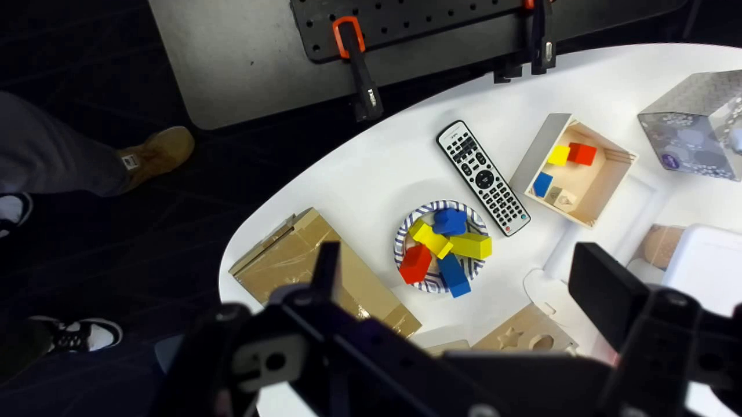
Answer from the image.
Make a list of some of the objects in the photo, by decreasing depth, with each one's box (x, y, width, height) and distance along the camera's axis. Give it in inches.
natural wooden block: [472, 303, 105, 51], 27.5 in
open wooden box: [510, 114, 127, 115], 27.3 in
striped bowl: [393, 200, 96, 94], 26.8 in
natural wooden block: [544, 186, 33, 27], 26.7 in
blue block: [533, 172, 20, 25], 26.5 in
red block: [568, 142, 29, 24], 26.1 in
yellow block: [547, 145, 23, 21], 26.0 in
blue block: [438, 254, 33, 44], 25.8 in
yellow block: [409, 219, 44, 40], 25.4 in
yellow block: [449, 232, 43, 27], 25.3 in
remote control: [437, 120, 93, 117], 25.1 in
blue block: [433, 209, 34, 27], 24.9 in
red block: [399, 245, 33, 39], 24.9 in
brown cardboard box: [229, 208, 192, 129], 23.9 in
silver patterned tissue box: [638, 70, 104, 111], 23.4 in
black clamp: [332, 16, 51, 105], 17.7 in

